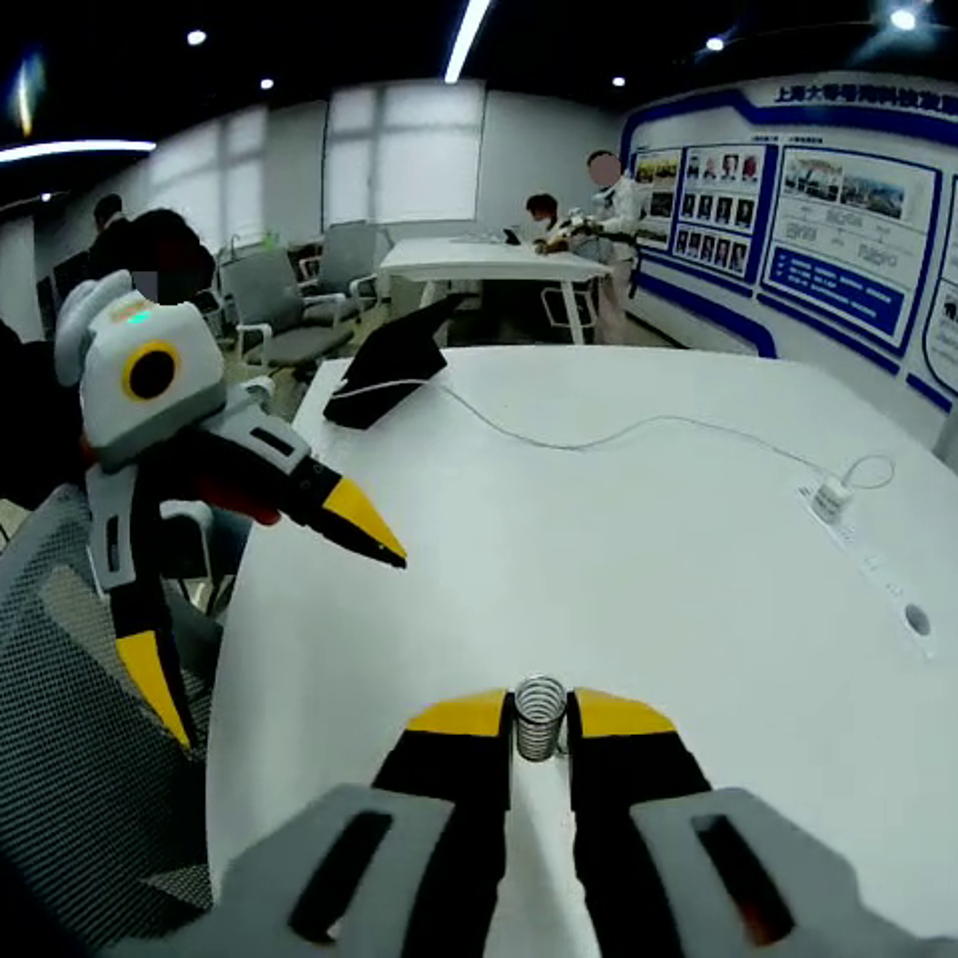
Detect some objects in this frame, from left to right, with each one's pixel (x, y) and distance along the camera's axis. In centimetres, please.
- gray mesh chair: [296, 330], 189.3 cm
- gray mesh chair: [346, 264], 219.5 cm
- white table: [432, 262], 169.7 cm
- white power adapter: [831, 499], 37.6 cm

